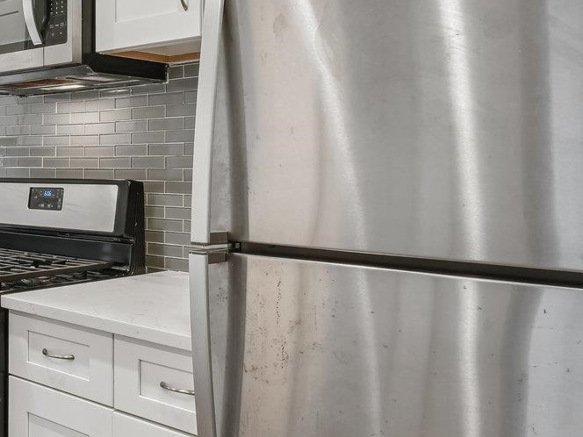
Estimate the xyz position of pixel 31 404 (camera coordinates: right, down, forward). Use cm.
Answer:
(-66, 48, 188)

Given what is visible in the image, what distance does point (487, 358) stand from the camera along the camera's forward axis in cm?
106

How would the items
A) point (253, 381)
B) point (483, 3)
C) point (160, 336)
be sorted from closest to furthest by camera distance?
point (483, 3)
point (253, 381)
point (160, 336)

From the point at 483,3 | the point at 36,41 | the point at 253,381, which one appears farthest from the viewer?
the point at 36,41

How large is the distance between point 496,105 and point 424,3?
166 mm

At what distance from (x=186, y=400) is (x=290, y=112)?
70 centimetres

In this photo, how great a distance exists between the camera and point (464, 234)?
42.0 inches

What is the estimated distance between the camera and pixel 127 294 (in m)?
1.99

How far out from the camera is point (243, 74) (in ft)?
4.05

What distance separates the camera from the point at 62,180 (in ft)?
8.41

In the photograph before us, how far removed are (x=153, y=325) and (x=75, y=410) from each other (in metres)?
0.35

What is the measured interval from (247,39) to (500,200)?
17.8 inches

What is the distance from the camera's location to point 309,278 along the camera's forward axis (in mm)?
1187

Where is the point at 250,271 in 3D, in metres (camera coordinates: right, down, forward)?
(-0.07, 0.08, 1.24)

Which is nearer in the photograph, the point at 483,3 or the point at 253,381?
the point at 483,3

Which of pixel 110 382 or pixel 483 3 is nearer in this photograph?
pixel 483 3

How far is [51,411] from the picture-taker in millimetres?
1832

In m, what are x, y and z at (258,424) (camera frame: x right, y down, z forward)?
(-0.06, 0.32, 1.25)

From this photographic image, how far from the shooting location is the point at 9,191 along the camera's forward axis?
107 inches

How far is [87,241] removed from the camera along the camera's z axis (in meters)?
2.46

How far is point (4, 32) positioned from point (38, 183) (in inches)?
22.9

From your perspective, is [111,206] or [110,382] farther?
[111,206]

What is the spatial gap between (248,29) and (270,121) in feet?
0.51
